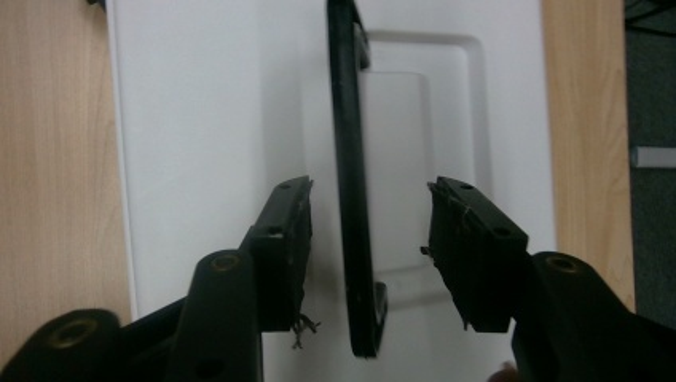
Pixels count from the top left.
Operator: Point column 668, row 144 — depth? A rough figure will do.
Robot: about 46 inches
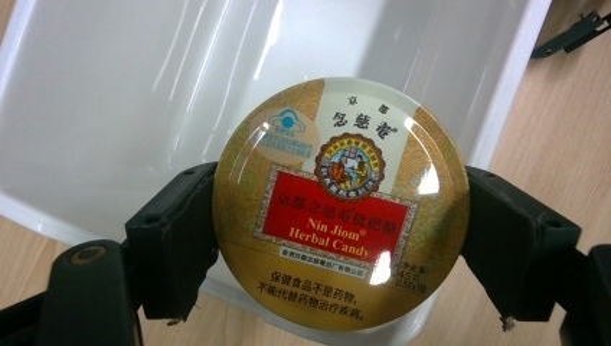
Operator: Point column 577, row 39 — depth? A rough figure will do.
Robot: about 8 inches
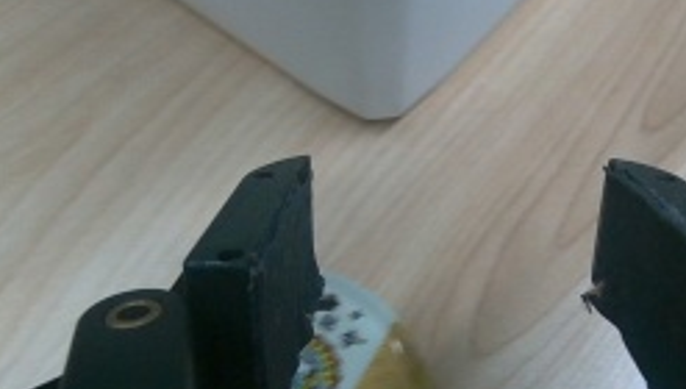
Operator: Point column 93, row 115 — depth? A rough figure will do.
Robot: about 8 inches
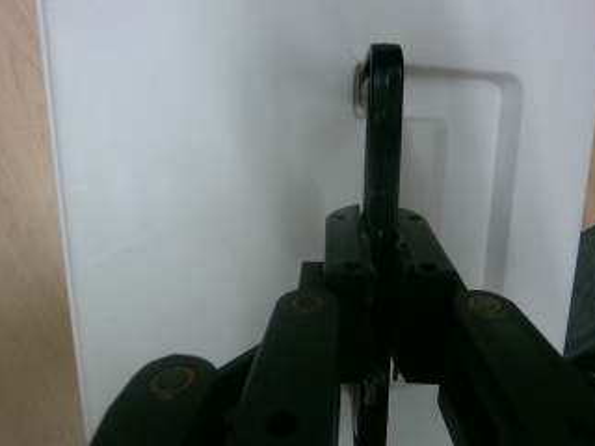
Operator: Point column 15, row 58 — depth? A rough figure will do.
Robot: about 9 inches
